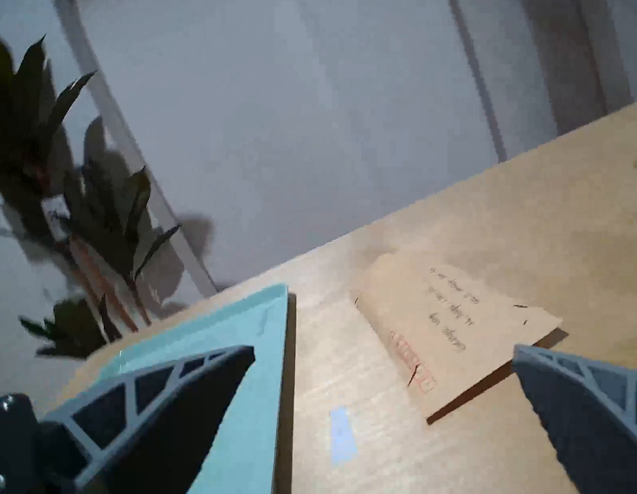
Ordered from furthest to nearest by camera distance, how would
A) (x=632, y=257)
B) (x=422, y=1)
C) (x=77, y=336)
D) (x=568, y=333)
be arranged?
(x=422, y=1)
(x=77, y=336)
(x=632, y=257)
(x=568, y=333)

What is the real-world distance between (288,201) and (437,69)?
2.575 ft

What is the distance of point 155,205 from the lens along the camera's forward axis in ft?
4.876

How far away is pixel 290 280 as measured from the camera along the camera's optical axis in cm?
50.3

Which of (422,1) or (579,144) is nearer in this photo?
(579,144)

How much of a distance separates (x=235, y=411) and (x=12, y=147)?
117.7cm

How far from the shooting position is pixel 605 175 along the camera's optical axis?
1.198 ft

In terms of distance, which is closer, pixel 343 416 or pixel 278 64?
pixel 343 416

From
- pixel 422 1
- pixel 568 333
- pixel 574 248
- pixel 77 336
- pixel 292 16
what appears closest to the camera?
pixel 568 333

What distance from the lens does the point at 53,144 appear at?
4.272ft

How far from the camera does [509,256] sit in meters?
0.317

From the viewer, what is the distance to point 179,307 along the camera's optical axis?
1513 millimetres

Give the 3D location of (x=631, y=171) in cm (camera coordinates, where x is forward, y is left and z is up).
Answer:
(34.6, -32.6, 8.1)

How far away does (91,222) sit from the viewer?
1267 mm

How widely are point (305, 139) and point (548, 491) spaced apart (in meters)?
1.545

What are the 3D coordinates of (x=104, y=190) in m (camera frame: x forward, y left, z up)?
(1.275, 0.685, 0.177)

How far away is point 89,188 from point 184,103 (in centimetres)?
47.7

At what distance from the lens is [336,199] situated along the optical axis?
1658 mm

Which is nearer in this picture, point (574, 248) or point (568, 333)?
point (568, 333)

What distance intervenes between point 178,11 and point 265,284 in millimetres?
1363

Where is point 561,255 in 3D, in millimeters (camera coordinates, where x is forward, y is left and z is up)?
(280, -192, -7)

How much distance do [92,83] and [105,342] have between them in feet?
2.843

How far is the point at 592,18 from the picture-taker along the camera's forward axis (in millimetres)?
1501
